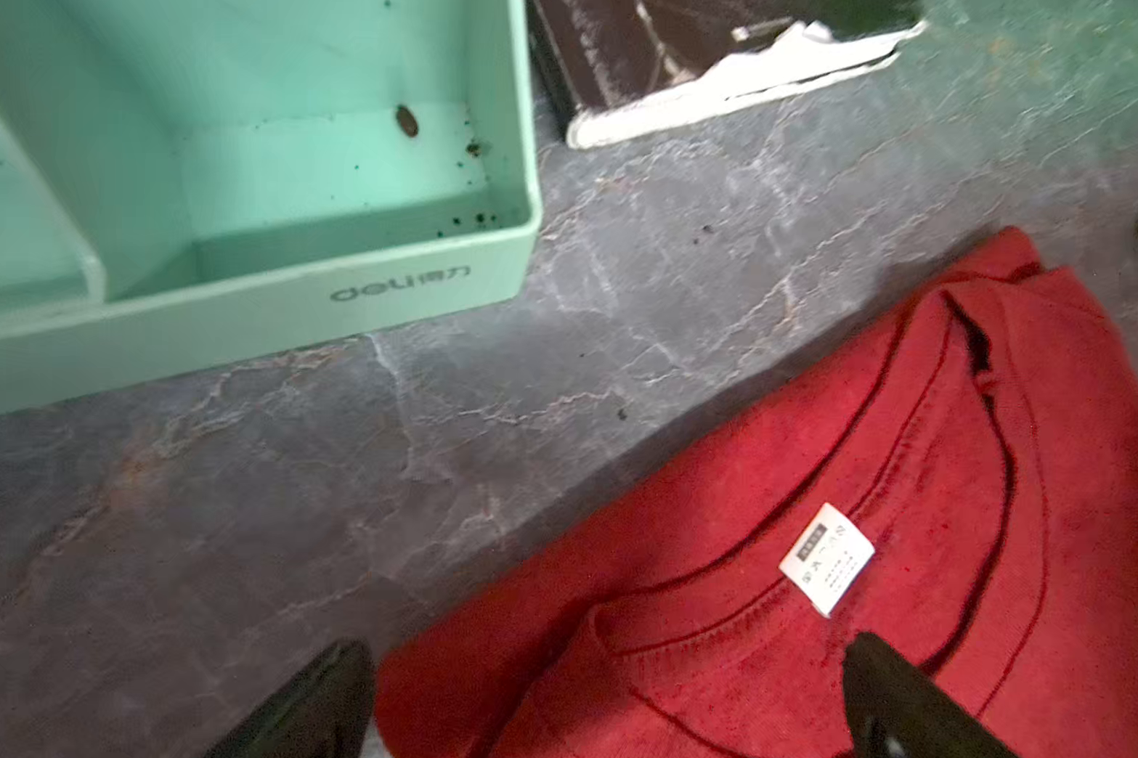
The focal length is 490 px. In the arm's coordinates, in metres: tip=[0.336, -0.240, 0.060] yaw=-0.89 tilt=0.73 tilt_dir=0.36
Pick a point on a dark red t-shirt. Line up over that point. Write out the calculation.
Dark red t-shirt: pixel (632, 683)
Going straight down, the gripper lands at: (565, 612)
Error right in the image: about 0.017 m
Error up in the image: about -0.016 m
Image right, in the arm's axes = (cos(yaw), sin(yaw)) = (cos(-0.89), sin(-0.89)) = (0.629, -0.777)
Image up, in the arm's axes = (-sin(yaw), cos(yaw)) = (0.777, 0.629)
Move = error right * image right + error up * image up = 0.017 * (0.629, -0.777) + (-0.016) * (0.777, 0.629) = (-0.002, -0.023) m
Target = tip + move = (0.336, -0.240) + (-0.002, -0.023) = (0.334, -0.263) m
Distance to move = sqrt((-0.002)^2 + (-0.023)^2) = 0.023 m
Already lined up (within 0.02 m)? 0.023 >= 0.02, so no
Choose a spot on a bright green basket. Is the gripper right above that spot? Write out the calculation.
Bright green basket: pixel (181, 199)
Going straight down, the gripper lands at: (565, 612)
Error right in the image: about -0.103 m
Error up in the image: about 0.100 m
Image right, in the arm's axes = (cos(yaw), sin(yaw)) = (cos(-0.89), sin(-0.89)) = (0.629, -0.777)
Image up, in the arm's axes = (-sin(yaw), cos(yaw)) = (0.777, 0.629)
Move = error right * image right + error up * image up = -0.103 * (0.629, -0.777) + 0.100 * (0.777, 0.629) = (0.013, 0.143) m
Target = tip + move = (0.336, -0.240) + (0.013, 0.143) = (0.349, -0.097) m
Distance to move = sqrt(0.013^2 + 0.143^2) = 0.144 m
Lined up (within 0.02 m)? 0.144 >= 0.02, so no
